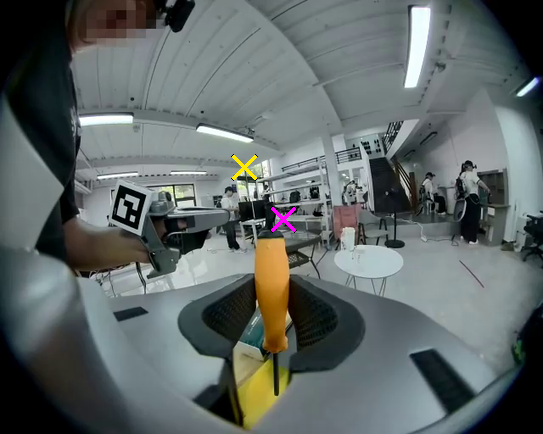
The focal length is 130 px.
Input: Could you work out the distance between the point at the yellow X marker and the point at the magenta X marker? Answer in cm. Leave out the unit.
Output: 293
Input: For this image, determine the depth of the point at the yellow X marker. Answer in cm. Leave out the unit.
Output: 499
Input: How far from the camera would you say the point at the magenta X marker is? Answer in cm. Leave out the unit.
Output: 345
